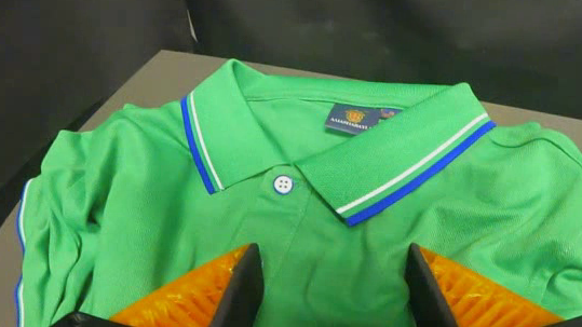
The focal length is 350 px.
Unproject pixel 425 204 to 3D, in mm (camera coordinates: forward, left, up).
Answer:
(160, -64, -24)

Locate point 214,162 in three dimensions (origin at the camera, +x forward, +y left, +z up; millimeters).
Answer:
(190, 42, 0)

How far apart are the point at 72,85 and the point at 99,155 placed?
0.523 metres

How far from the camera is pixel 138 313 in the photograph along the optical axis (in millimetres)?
95

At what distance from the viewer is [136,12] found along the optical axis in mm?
587

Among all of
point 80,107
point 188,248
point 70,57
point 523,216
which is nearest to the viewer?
point 523,216

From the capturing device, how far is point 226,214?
175 millimetres

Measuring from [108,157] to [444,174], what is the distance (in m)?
0.180

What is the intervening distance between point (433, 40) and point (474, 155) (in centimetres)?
61.1

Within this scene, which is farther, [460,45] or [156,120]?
[460,45]

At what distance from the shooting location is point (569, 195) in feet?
0.432

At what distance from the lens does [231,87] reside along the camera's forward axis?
0.214m

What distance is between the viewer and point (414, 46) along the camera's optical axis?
0.694 meters

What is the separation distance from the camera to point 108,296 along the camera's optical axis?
13.2 centimetres

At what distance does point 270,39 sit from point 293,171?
2.177 ft

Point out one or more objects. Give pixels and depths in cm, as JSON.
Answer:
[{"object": "folded green polo shirt", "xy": [334, 225], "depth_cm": 16.3}, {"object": "grey board", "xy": [151, 78], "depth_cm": 29.7}]

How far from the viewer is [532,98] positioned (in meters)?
0.680

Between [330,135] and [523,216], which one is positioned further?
[330,135]
